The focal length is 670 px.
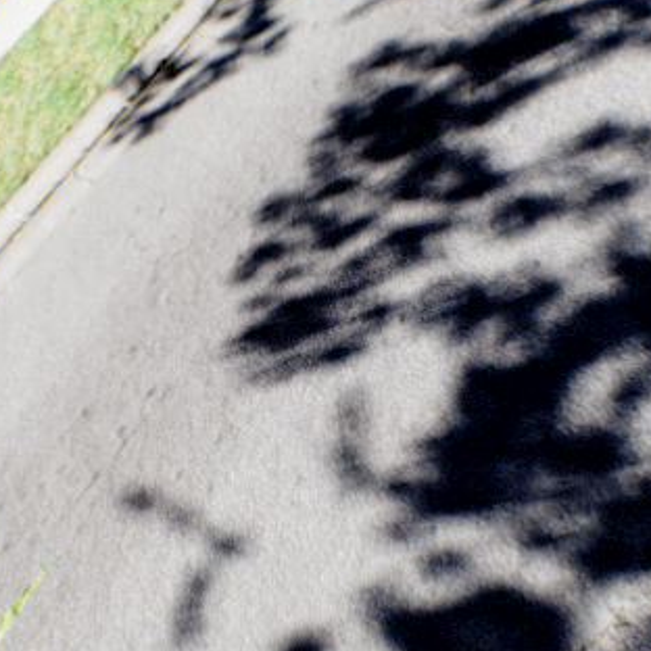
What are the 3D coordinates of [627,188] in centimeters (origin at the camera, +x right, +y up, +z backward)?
(119, 53, -273)

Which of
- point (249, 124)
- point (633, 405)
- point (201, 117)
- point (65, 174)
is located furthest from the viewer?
point (65, 174)

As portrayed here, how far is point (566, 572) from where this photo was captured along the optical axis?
2103 mm

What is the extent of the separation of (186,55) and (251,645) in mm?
4053

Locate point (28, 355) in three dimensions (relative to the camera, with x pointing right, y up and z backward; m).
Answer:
(-1.80, -0.19, -3.97)

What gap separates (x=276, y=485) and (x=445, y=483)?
723 mm

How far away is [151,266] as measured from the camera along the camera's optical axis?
3.86 metres

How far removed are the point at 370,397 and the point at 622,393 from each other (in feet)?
3.11

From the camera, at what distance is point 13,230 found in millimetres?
4718

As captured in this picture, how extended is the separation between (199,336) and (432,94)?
1719 millimetres

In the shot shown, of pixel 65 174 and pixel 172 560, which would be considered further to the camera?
pixel 65 174

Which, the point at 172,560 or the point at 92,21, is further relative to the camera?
the point at 92,21

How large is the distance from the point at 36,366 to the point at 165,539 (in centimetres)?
160

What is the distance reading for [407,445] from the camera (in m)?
2.57

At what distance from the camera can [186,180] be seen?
4127mm

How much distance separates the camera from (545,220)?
2.83m

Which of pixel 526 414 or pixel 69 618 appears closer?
pixel 526 414

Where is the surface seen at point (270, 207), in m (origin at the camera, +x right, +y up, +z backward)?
(-0.31, 0.62, -3.65)

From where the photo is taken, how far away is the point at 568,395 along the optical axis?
7.88ft

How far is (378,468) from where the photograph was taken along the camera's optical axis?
2575 mm

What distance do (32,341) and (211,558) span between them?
2.06 m

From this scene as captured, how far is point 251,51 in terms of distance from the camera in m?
4.53

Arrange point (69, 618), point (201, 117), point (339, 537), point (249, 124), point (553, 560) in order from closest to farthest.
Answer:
point (553, 560), point (339, 537), point (69, 618), point (249, 124), point (201, 117)
